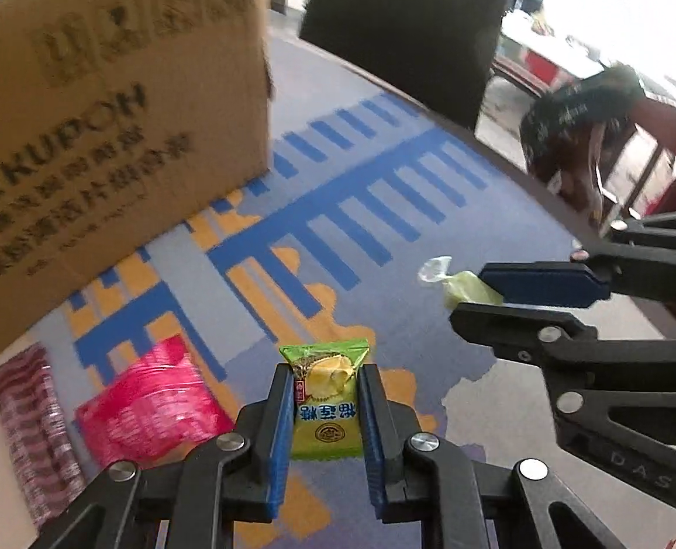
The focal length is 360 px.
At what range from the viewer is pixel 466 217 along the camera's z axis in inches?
8.23

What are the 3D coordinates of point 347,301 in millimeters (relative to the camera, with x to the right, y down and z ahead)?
(4, 13, 174)

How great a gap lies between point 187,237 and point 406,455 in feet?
0.528

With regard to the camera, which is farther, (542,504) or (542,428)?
(542,428)

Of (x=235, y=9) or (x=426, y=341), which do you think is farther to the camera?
(x=426, y=341)

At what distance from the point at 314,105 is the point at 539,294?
21.3 cm

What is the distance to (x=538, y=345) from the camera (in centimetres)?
10.0

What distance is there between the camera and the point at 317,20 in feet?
1.954

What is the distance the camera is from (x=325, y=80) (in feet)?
0.917

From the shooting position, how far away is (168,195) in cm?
16.6

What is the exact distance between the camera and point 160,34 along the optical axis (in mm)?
98

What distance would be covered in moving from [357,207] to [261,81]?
0.089 meters

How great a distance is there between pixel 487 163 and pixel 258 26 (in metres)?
0.185

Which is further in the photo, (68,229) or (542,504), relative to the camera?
(68,229)

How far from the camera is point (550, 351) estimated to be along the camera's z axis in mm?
94

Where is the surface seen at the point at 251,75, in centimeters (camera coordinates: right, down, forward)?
(-3.9, -9.3, 14.4)

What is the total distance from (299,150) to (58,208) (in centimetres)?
15.4

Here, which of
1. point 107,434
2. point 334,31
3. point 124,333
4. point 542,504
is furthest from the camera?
point 334,31

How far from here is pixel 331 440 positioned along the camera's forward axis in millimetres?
107

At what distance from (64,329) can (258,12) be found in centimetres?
18.2

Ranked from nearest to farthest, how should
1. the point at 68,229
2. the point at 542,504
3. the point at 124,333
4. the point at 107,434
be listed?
the point at 542,504 < the point at 107,434 < the point at 68,229 < the point at 124,333

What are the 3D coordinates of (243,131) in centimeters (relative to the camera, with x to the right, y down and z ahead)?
(-4.8, -7.4, 17.0)

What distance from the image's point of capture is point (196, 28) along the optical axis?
0.351ft
